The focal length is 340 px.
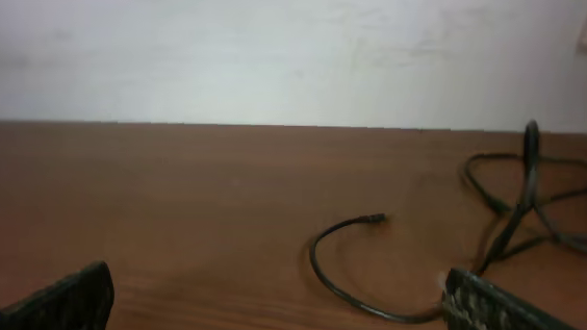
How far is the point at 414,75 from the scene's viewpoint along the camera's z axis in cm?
56.8

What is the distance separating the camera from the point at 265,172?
1.627 ft

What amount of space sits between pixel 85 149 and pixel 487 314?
25.89 inches

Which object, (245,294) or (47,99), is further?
(47,99)

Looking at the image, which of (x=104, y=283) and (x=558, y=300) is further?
(x=558, y=300)

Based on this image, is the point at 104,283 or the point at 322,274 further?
the point at 322,274

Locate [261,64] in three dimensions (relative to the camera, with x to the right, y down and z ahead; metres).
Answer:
(-0.057, -0.179, 0.595)

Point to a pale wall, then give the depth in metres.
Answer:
[264, 44], 0.578 metres

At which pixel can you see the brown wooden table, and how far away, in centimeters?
(160, 200), 44.3 centimeters

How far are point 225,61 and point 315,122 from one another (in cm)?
19.9

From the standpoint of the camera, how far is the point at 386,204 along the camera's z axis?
1.381ft

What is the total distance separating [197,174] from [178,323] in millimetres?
250

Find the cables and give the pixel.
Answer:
(518,212)

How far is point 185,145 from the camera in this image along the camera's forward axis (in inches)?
23.13

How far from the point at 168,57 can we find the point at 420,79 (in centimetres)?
45.2

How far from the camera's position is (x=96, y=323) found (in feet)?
0.28

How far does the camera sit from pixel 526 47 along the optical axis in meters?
0.52

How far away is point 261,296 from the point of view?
0.31m

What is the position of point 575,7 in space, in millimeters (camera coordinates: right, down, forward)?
(403, -225, 491)

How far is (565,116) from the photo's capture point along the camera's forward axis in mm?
565
